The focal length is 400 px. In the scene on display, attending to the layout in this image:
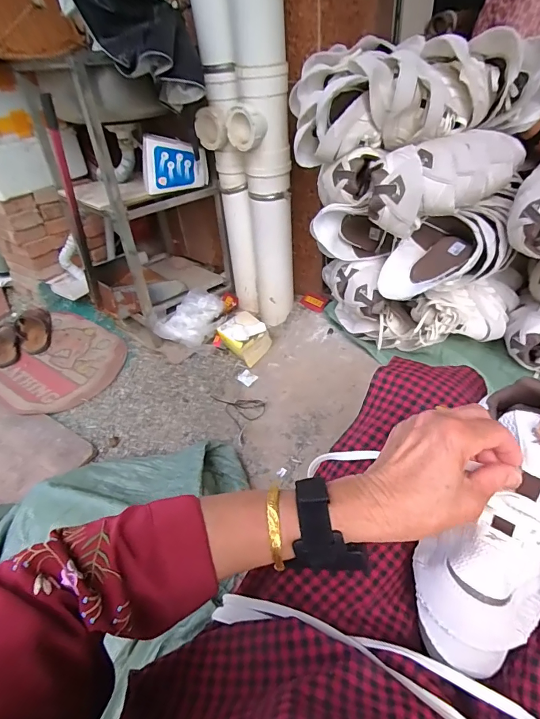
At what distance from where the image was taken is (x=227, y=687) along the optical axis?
0.941 ft

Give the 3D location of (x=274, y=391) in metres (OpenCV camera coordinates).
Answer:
(0.011, 0.086, 1.070)

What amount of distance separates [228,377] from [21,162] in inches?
36.48

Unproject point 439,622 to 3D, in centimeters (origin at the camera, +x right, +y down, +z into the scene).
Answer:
(13.0, 20.2, 30.9)

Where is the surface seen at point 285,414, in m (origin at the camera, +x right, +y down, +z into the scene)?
(0.039, 0.137, 1.005)

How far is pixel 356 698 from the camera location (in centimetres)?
25.6

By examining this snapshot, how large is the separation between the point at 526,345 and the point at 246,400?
658mm

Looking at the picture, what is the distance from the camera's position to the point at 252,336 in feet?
3.734

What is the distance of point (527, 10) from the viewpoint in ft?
2.999

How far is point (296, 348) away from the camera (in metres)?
1.154

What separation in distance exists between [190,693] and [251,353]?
911 mm

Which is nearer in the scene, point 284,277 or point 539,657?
point 539,657

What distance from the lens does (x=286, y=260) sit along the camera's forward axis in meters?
1.163

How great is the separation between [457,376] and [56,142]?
42.61 inches

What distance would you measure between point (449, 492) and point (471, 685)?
0.527 feet

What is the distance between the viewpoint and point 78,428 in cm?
105.9

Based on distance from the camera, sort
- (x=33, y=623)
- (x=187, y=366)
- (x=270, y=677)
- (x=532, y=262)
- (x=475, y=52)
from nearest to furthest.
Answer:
(x=33, y=623), (x=270, y=677), (x=475, y=52), (x=532, y=262), (x=187, y=366)

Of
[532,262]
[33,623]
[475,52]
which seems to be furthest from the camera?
[532,262]

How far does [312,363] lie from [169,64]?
727mm

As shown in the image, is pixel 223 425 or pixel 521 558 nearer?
pixel 521 558

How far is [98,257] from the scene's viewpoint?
1.584 m

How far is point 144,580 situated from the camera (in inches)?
10.14

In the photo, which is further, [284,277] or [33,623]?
[284,277]
